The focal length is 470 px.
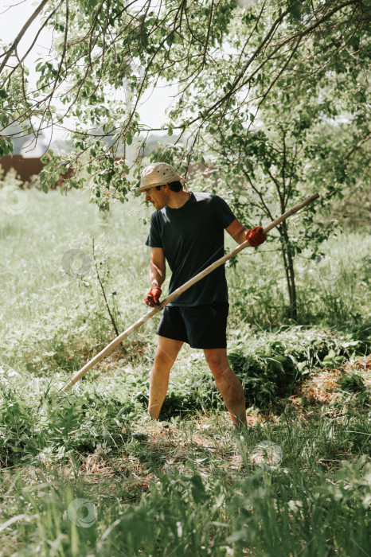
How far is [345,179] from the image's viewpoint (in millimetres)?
6375

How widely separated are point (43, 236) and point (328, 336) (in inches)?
289

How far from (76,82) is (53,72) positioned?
55 centimetres

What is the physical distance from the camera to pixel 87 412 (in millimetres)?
3268

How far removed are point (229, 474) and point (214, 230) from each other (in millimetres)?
1637

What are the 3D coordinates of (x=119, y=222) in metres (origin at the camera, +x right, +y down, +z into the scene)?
(-1.67, -1.41, 11.73)

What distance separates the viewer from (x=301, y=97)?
614cm

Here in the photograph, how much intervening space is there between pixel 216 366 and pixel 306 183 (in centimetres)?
413

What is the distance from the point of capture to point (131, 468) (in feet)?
9.43

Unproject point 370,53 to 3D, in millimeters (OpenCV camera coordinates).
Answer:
(1981, -2407, 4984)

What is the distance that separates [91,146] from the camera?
147 inches

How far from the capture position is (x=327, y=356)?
4.37 meters

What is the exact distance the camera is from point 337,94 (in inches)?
241

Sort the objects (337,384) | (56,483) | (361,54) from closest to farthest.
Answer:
(56,483)
(337,384)
(361,54)

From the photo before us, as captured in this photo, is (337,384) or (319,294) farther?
(319,294)

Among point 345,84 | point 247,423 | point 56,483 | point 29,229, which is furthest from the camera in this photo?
point 29,229

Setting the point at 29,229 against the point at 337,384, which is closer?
the point at 337,384

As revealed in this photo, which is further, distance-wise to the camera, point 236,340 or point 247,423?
point 236,340

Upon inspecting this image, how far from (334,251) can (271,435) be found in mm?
5990

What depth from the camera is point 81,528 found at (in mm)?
1854

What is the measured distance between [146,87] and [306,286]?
11.6ft

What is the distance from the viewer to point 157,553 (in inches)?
74.4

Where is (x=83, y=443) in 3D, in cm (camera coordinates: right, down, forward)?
(-67, 108, 305)
